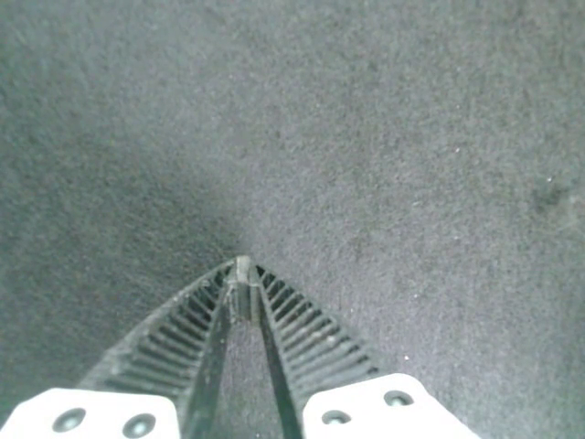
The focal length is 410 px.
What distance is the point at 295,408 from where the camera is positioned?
0.08 meters

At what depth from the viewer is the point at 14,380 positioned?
0.13 metres

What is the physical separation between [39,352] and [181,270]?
5.1 centimetres

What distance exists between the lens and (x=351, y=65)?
0.12 m

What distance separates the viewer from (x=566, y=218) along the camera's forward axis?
14.0 cm

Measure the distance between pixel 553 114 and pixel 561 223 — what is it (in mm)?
36

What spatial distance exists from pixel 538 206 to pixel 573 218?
13 millimetres

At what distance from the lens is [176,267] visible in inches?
5.25

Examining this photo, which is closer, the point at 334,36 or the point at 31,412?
the point at 31,412

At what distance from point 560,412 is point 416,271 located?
0.07 meters

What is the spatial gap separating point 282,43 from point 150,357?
0.303 feet

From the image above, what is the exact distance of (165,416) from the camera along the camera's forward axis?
0.08 metres

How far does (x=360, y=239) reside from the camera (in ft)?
0.45

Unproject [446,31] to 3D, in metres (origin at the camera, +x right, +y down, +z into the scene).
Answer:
(0.049, -0.055, 0.126)

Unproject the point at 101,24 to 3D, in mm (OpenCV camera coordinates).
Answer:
(-53, -55, 122)

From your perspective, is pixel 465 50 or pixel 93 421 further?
pixel 465 50

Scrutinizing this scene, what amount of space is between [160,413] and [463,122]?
115mm

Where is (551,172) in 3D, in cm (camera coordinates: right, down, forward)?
(9.0, -1.3, 13.9)

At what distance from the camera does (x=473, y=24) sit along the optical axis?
12.6 centimetres

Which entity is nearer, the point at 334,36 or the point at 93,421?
the point at 93,421

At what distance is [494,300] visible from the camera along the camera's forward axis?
0.14 m
